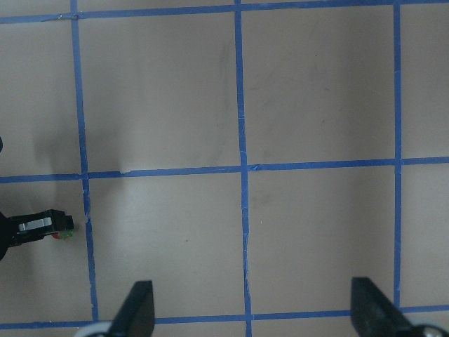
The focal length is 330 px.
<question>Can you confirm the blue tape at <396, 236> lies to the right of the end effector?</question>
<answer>Yes.</answer>
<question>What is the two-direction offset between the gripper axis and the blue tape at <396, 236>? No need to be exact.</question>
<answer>Right: 25 centimeters, down: 8 centimeters.</answer>
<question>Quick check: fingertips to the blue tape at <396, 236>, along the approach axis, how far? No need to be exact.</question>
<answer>35 centimeters.</answer>
